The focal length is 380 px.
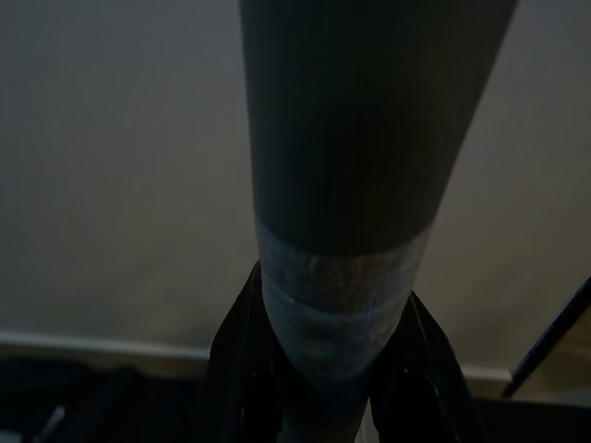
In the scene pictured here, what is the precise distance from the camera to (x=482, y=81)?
4.9 centimetres

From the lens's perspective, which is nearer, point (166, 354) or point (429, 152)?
point (429, 152)

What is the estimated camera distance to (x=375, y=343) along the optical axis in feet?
0.204

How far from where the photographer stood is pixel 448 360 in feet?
0.215

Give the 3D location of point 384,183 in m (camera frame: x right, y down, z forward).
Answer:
(0.012, -0.005, 0.050)

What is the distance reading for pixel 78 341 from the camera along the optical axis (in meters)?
0.753

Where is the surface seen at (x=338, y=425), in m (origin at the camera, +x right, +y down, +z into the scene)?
(0.009, 0.043, 0.080)

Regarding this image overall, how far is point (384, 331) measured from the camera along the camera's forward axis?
62mm

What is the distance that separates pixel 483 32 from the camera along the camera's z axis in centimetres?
4.4

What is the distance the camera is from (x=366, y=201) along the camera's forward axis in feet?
0.167

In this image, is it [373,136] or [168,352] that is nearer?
[373,136]

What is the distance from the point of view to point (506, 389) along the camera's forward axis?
2.581ft

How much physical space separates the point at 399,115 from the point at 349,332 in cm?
3.3

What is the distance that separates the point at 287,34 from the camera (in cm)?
4.3

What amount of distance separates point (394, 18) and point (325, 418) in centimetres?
7.2

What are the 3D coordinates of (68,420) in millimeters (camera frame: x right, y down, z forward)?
(-428, 372, 703)

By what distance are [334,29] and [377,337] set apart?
46 mm

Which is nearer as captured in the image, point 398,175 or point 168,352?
point 398,175

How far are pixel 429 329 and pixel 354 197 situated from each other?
0.116 feet

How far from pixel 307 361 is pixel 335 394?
1.2 centimetres
